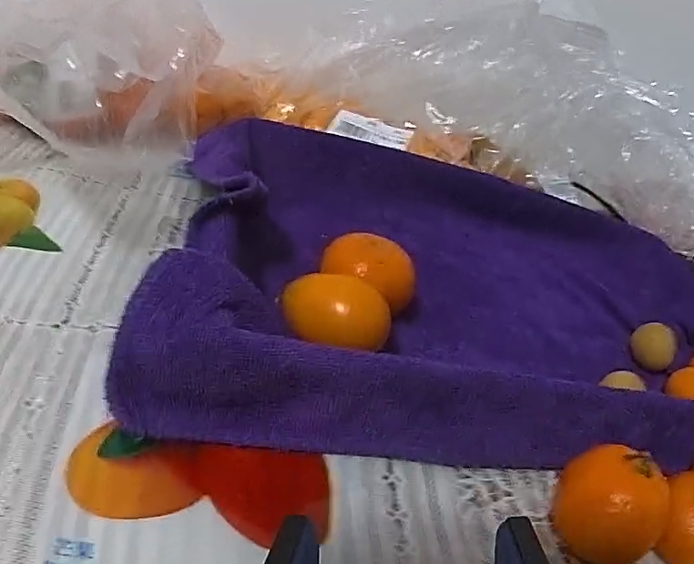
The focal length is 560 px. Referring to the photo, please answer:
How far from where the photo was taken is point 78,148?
31.2 cm

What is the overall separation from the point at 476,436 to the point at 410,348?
0.195 feet

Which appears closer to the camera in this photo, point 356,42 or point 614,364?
point 614,364

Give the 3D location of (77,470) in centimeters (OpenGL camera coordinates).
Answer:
(-8.2, -5.2, -14.6)

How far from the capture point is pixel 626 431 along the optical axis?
195 millimetres

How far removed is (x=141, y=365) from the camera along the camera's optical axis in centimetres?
15.5

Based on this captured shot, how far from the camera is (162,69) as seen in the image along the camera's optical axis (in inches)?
9.68

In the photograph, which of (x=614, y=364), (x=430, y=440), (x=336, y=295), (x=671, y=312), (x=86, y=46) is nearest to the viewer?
(x=430, y=440)

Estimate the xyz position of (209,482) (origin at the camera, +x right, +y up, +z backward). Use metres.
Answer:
(-0.042, -0.058, -0.156)

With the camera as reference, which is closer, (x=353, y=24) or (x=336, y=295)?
(x=336, y=295)

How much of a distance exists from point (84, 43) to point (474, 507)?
27.5 centimetres

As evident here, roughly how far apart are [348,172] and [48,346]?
207 millimetres

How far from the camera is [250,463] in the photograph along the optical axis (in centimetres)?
16.6

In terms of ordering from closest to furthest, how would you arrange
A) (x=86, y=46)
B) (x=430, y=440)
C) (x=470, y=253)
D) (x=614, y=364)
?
(x=430, y=440) → (x=86, y=46) → (x=614, y=364) → (x=470, y=253)

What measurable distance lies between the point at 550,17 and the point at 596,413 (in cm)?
40.6

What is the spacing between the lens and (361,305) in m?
0.203

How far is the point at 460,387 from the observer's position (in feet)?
0.573

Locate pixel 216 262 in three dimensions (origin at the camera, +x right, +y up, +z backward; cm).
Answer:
(-4.1, 0.7, -17.3)

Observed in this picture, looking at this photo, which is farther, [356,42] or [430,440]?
[356,42]

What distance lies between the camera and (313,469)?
17.2cm

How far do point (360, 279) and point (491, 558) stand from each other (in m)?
0.118

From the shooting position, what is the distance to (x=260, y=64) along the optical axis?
0.435 m

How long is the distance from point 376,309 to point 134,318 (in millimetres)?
89
